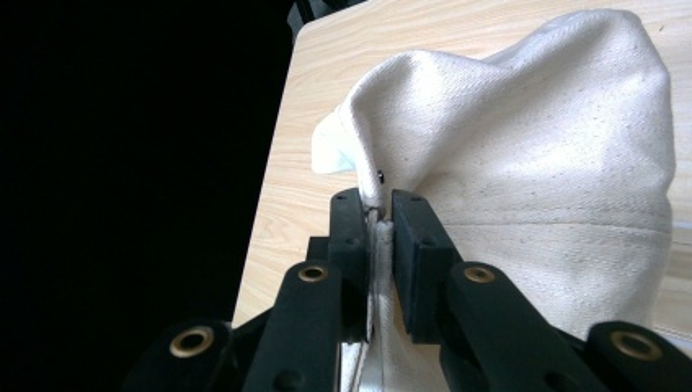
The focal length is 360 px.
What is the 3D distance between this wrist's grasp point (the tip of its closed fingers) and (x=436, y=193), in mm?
68

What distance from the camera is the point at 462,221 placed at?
17.1cm

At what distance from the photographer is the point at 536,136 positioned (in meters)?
0.162

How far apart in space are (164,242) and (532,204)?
3.594 feet

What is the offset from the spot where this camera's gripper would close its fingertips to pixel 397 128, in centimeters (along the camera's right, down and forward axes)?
(1.2, -3.3, 2.8)

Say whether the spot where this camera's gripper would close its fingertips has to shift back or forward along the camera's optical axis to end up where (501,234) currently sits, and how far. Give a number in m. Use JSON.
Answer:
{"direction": "forward", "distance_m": 0.056}

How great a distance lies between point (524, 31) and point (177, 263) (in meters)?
1.074

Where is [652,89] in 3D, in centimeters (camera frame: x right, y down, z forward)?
(12.2, -4.3, 14.1)

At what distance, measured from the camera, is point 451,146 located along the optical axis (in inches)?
6.07

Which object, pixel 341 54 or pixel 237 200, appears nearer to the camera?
pixel 341 54

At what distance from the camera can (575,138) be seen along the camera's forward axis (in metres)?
0.156

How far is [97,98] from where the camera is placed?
3.005 ft

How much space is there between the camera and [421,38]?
431 mm

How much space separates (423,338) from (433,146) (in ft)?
0.277

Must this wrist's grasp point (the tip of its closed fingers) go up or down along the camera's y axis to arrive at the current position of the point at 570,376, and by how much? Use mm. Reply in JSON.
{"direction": "down", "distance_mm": 19}

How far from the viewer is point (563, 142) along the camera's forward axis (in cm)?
15.9

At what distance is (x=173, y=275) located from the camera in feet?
3.530

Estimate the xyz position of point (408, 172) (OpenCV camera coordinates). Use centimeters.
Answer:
(2.7, -1.0, 15.0)

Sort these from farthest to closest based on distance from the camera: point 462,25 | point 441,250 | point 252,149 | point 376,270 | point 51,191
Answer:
point 252,149 → point 51,191 → point 462,25 → point 376,270 → point 441,250

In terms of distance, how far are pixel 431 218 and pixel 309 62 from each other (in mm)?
537

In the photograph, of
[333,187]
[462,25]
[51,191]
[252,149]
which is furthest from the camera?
[252,149]

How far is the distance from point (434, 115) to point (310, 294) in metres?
0.095

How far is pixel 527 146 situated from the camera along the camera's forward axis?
16.3 cm

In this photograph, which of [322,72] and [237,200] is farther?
[237,200]

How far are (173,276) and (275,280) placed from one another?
2.305 feet

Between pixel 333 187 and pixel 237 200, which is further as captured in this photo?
pixel 237 200

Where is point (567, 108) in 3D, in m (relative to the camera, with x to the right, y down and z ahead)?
(0.098, -0.039, 0.156)
